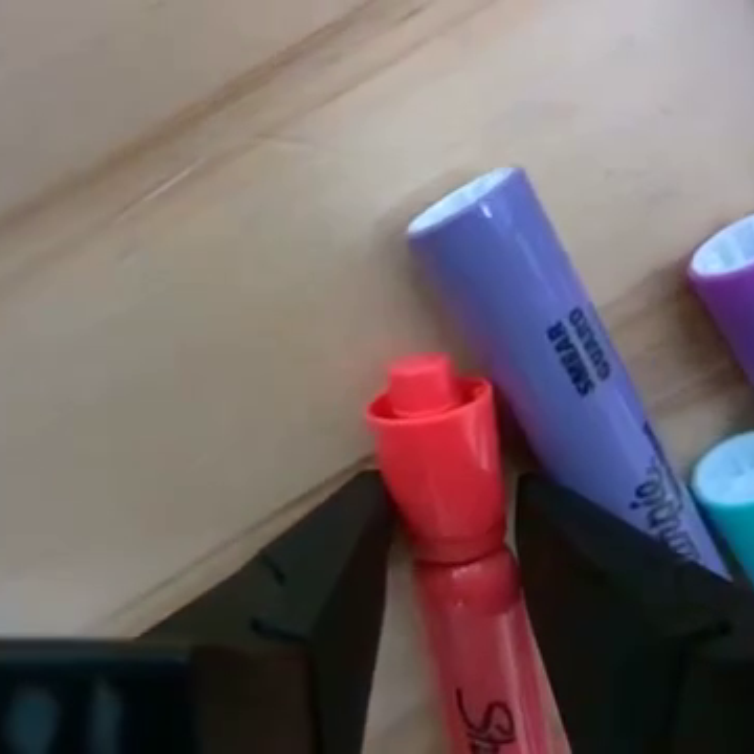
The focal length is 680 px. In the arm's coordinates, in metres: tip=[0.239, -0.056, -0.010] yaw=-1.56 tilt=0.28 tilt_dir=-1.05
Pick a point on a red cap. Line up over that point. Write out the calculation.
Red cap: pixel (432, 415)
Going straight down, the gripper lands at: (443, 502)
Gap right in the image: about -0.006 m
Gap up in the image: about 0.018 m
Image right, in the arm's axes = (cos(yaw), sin(yaw)) = (cos(-1.56), sin(-1.56)) = (0.011, -1.000)
Image up, in the arm's axes = (-sin(yaw), cos(yaw)) = (1.000, 0.011)
Move = gap right * image right + gap up * image up = -0.006 * (0.011, -1.000) + 0.018 * (1.000, 0.011) = (0.018, 0.006) m
Target = tip + move = (0.239, -0.056) + (0.018, 0.006) = (0.257, -0.050) m
Distance to move = sqrt(0.018^2 + 0.006^2) = 0.019 m
Lined up before moving (within 0.02 m)? 0.019 < 0.02, so yes
